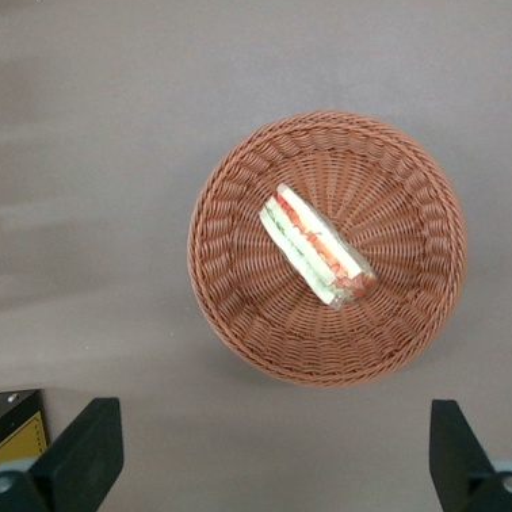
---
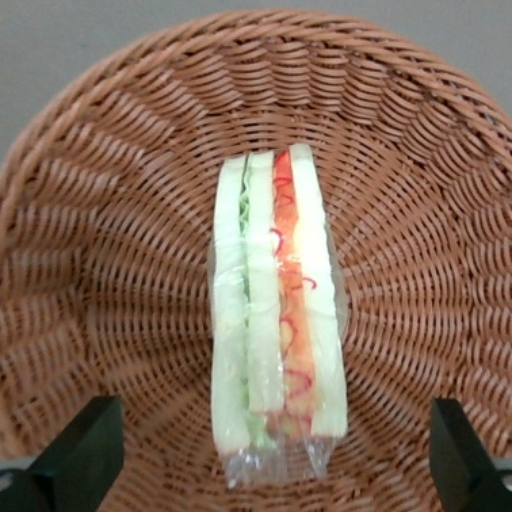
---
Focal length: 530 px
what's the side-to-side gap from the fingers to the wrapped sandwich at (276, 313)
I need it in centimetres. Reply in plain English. To be in line with the wrapped sandwich at (276, 313), the fingertips should slide 0.4 cm to the left.
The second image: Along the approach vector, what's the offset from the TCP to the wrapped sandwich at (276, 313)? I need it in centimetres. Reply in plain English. Along the tool axis, the wrapped sandwich at (276, 313) sits beyond the tool tip by 4.0 cm.
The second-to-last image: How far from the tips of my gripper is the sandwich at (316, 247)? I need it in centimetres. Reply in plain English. The straight-line distance between the gripper tips and the sandwich at (316, 247) is 34.7 cm.
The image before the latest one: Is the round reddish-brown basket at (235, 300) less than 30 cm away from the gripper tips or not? no
